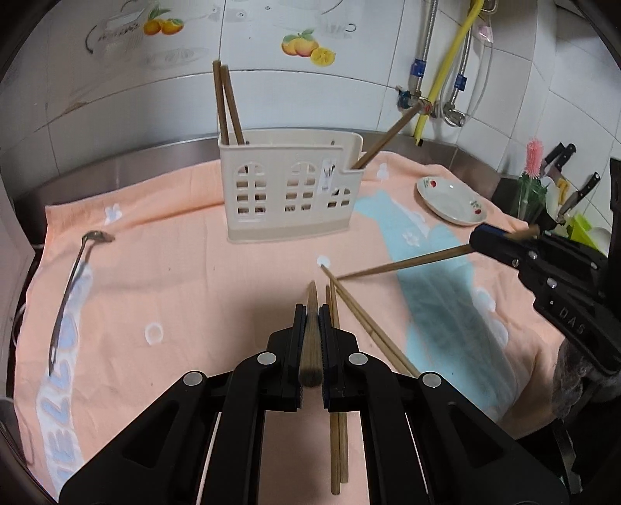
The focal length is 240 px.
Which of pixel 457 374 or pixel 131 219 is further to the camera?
pixel 131 219

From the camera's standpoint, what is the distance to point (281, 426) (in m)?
0.17

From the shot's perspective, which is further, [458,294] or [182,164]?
[182,164]

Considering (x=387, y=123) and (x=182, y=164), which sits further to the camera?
(x=387, y=123)

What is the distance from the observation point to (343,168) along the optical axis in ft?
0.96

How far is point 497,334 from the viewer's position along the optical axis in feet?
0.84

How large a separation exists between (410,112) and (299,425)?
334 mm

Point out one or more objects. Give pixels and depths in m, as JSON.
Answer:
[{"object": "towel", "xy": [186, 280], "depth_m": 0.264}]

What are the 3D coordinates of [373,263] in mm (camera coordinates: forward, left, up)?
(334, -87, -18)

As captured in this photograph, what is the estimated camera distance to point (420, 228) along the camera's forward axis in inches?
16.54

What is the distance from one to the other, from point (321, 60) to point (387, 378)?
44.6 cm

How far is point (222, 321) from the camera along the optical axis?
236 mm

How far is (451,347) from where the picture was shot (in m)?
0.24

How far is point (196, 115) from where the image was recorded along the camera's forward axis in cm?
30.8

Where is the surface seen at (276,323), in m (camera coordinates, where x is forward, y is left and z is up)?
(0.247, 0.039, -0.077)

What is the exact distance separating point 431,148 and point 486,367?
1.719 feet

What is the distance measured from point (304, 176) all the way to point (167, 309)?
226 millimetres

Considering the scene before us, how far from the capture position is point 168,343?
0.669 feet
